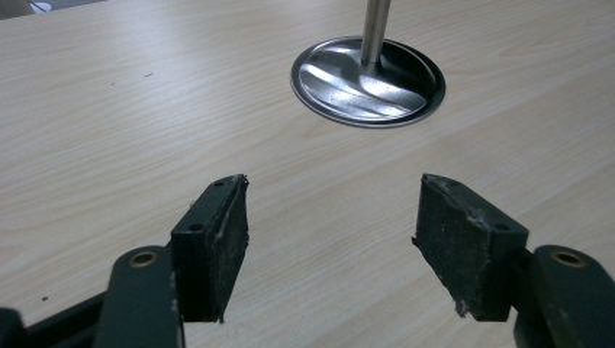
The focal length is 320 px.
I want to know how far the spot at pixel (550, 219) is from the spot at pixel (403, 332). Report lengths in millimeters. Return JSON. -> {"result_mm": 140}
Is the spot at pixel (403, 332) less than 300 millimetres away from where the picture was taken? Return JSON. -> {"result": true}
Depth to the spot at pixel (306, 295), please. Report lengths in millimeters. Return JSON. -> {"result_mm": 179}
